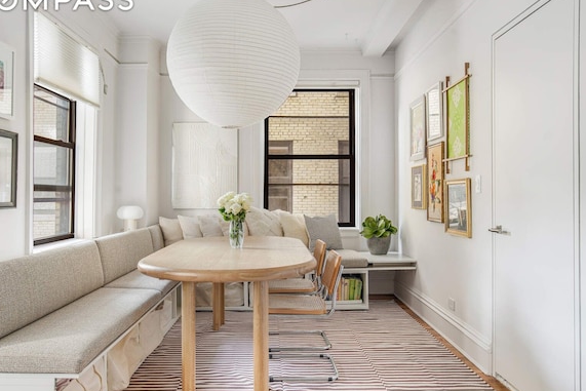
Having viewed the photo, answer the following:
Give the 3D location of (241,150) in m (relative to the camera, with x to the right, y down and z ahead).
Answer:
(-0.62, -0.54, 5.24)

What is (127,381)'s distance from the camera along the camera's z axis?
2.65 meters

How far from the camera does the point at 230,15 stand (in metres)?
2.37

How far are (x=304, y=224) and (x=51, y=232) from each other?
2.55 metres

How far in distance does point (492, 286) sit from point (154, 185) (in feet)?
11.9

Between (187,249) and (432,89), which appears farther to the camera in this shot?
(432,89)

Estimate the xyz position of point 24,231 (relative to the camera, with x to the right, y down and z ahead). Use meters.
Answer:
(-1.88, 0.25, 3.01)

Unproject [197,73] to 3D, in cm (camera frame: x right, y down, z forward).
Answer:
(-54, -69, 245)

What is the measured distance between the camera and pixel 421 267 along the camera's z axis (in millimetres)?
4419

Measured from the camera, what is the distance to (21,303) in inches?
88.0

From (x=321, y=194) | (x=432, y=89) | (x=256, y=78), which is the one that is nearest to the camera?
(x=256, y=78)

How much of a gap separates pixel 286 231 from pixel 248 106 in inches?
99.2

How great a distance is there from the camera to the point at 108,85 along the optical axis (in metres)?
4.46

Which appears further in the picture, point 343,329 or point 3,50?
point 343,329

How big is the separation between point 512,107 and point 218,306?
110 inches

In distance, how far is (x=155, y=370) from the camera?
2982mm

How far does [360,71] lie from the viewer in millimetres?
5313

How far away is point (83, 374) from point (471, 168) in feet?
9.06

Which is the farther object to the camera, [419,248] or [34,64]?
[419,248]

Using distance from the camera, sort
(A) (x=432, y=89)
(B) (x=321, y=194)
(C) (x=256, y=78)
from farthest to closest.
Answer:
1. (B) (x=321, y=194)
2. (A) (x=432, y=89)
3. (C) (x=256, y=78)

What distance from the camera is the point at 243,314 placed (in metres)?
4.42

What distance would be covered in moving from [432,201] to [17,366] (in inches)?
130

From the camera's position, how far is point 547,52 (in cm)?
231
